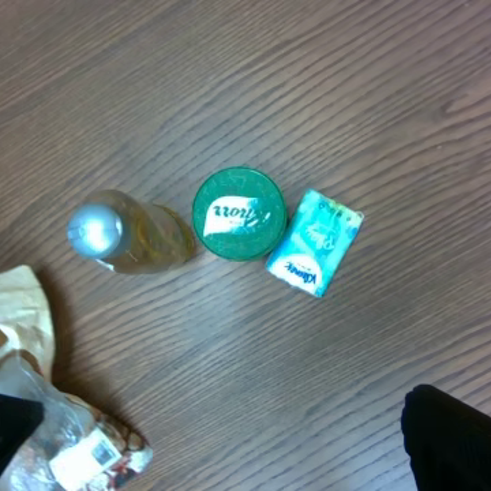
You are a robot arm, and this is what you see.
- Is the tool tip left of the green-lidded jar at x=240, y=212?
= Yes
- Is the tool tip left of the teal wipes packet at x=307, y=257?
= Yes
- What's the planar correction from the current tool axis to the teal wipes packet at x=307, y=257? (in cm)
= 9.0 right / 8.4 down
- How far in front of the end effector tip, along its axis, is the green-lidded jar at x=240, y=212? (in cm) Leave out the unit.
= 20.9
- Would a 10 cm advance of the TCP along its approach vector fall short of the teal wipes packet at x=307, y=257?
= Yes
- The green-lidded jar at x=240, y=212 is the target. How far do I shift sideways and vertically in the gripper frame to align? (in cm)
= 3.1 right / 3.3 down
